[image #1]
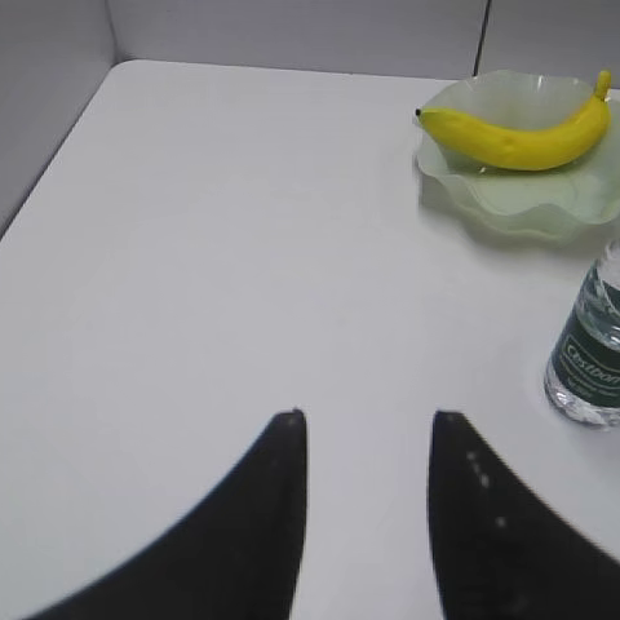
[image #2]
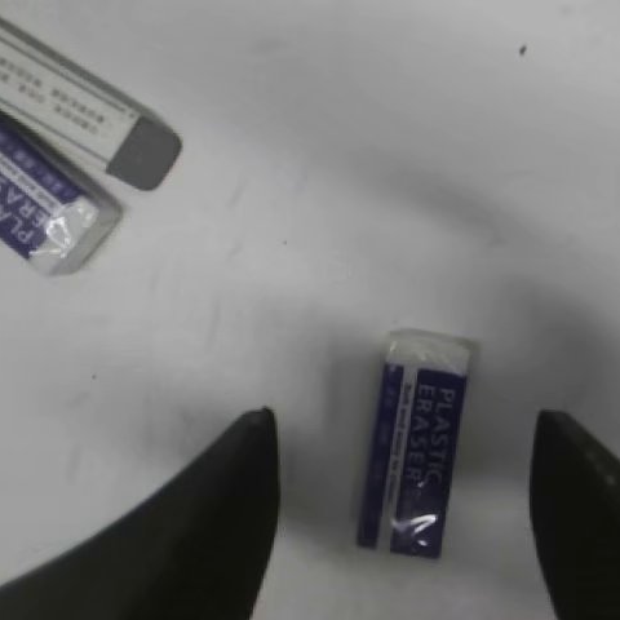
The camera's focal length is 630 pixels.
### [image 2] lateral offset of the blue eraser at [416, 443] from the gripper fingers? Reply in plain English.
Probably 0.3 cm to the right.

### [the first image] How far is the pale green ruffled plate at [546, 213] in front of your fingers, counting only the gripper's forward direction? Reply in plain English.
Around 37.2 cm forward.

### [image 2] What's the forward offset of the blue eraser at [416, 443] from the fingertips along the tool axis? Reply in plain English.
Something like 2.1 cm.

